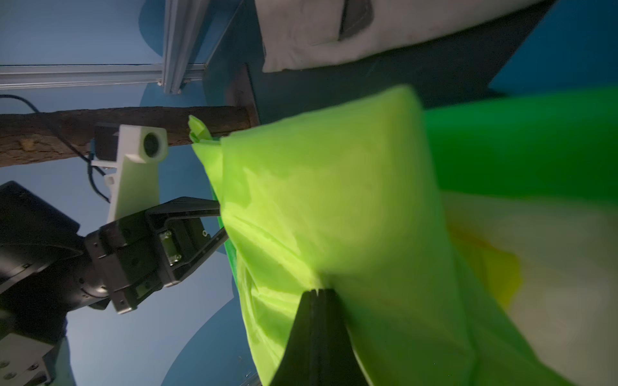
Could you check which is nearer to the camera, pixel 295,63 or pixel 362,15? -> pixel 362,15
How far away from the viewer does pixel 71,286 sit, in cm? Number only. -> 19.6
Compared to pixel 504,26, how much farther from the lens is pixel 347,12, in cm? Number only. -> 5.6
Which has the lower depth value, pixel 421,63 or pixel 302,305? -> pixel 302,305
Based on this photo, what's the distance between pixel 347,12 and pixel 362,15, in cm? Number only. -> 1.5
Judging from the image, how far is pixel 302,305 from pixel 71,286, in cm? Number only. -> 24.4
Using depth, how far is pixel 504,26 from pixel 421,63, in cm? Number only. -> 3.7
